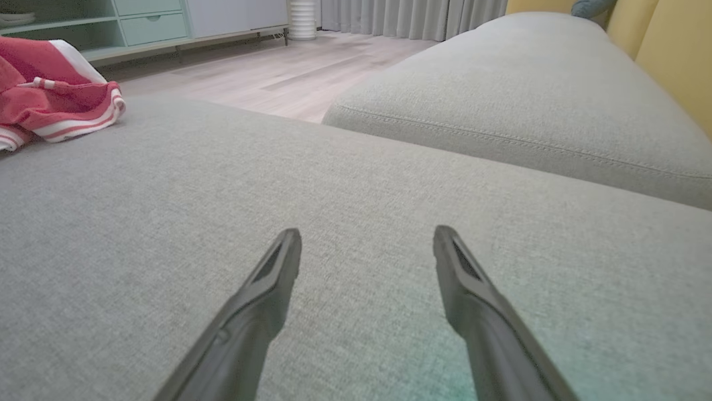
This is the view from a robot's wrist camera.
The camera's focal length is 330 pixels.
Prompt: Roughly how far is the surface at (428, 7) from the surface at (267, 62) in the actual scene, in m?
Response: 1.886

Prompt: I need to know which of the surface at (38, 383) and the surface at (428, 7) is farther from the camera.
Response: surface at (428, 7)

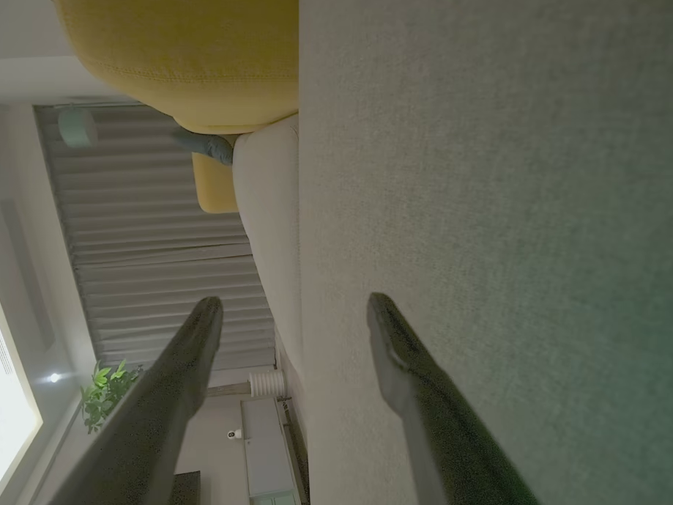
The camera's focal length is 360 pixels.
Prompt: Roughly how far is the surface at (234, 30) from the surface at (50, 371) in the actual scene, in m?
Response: 4.154

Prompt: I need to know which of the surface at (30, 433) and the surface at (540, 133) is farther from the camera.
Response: surface at (30, 433)

